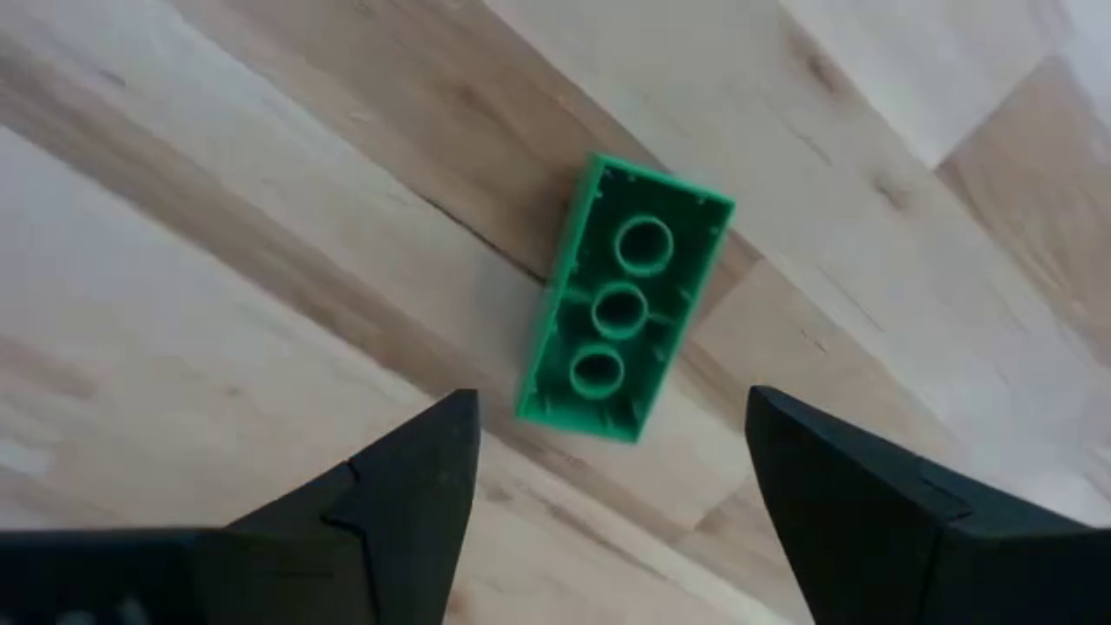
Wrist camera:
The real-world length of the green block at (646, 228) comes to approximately 6.3 cm.
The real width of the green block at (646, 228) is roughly 3.2 cm.
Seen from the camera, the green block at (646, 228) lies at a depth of 12.3 cm.
